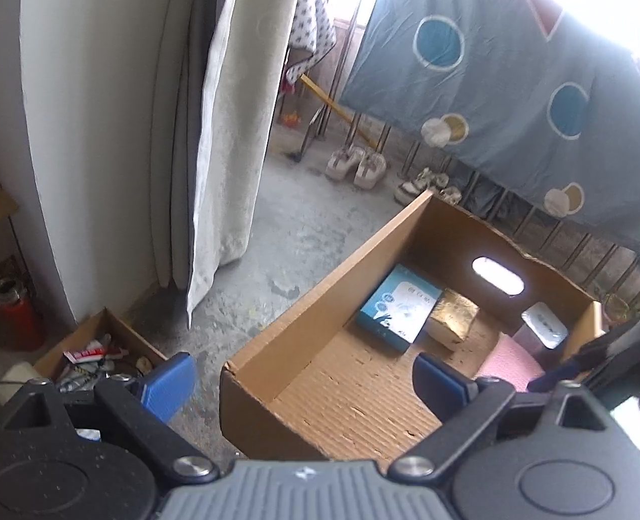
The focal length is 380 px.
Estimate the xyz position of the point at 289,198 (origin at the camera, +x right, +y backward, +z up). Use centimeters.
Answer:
(-10.7, -129.9, 21.5)

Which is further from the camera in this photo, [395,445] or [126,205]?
[126,205]

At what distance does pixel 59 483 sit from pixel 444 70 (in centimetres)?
154.3

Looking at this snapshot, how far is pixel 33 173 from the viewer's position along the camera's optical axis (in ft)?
1.356

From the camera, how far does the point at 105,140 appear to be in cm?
51.1

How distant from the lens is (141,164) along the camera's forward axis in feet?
2.018

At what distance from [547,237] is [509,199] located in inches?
9.69

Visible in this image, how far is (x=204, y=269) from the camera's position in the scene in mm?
825

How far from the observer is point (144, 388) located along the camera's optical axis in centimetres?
9.9

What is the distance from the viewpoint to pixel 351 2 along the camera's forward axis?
1.351 meters

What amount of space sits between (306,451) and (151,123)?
1.930ft

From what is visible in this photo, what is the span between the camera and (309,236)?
1177 mm

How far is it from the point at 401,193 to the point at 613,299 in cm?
101.4

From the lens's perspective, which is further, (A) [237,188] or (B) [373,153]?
(B) [373,153]

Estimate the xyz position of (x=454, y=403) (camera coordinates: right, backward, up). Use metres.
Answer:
(0.041, -0.102, -0.043)

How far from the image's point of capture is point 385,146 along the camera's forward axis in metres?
1.631

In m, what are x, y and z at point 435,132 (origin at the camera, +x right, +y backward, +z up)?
(0.474, -1.418, 0.521)

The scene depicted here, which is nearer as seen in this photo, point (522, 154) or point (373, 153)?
point (522, 154)

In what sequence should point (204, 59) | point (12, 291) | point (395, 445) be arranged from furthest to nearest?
point (12, 291)
point (204, 59)
point (395, 445)

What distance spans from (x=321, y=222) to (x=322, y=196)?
0.529 ft

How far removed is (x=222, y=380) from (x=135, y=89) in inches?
19.75

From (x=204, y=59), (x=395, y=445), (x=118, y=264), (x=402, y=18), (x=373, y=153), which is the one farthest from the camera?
(x=373, y=153)

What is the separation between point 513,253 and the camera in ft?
1.499
